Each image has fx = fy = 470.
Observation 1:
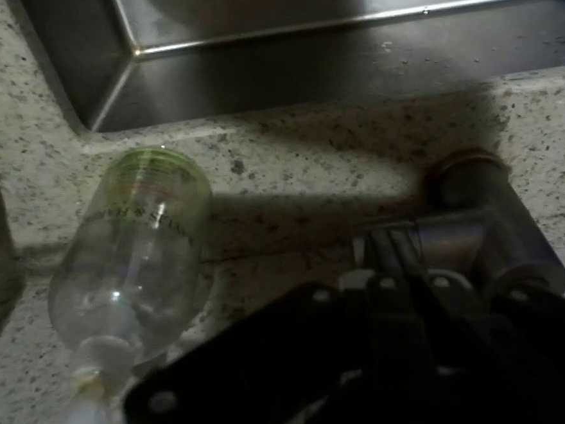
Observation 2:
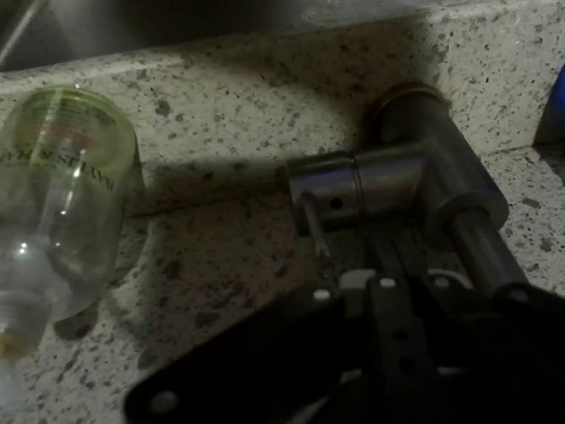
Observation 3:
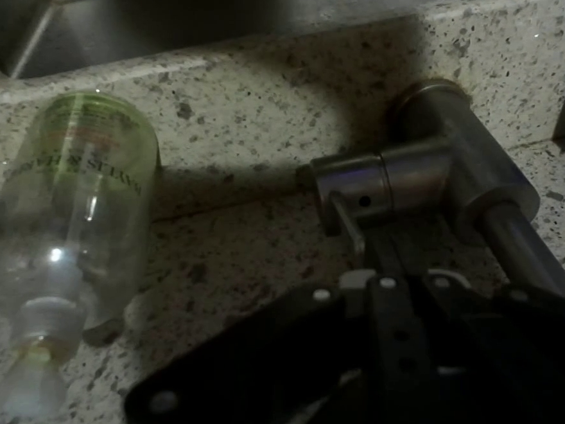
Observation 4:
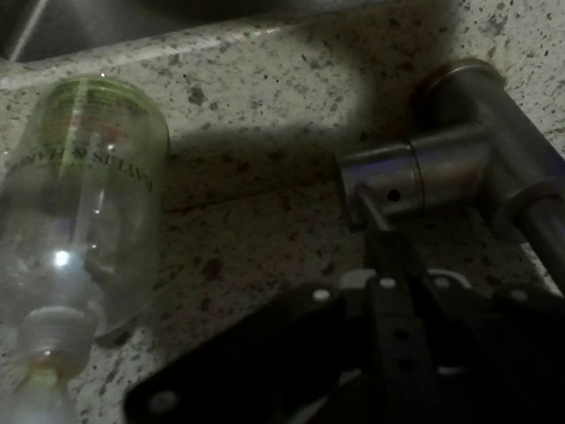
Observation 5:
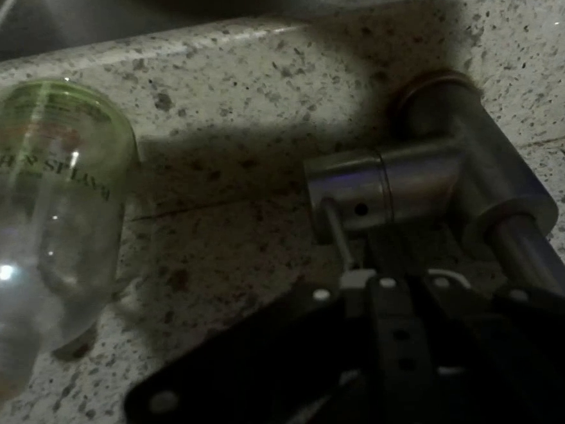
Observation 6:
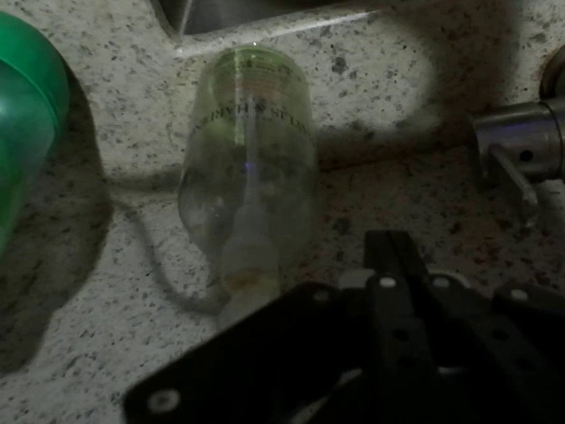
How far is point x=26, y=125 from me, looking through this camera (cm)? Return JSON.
{"answer_cm": 23.8}
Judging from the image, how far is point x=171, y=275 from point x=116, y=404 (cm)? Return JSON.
{"answer_cm": 8.8}
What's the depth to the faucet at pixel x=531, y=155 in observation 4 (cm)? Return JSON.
{"answer_cm": 23.1}
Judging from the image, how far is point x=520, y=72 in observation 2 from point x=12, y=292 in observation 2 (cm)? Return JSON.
{"answer_cm": 32.7}
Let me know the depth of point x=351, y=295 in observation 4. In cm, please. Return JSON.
{"answer_cm": 13.1}
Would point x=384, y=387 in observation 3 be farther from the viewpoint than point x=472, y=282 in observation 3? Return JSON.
{"answer": false}
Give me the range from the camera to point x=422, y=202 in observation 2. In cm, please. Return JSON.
{"answer_cm": 25.9}
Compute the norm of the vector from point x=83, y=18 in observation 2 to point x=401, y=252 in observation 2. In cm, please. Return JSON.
{"answer_cm": 31.4}
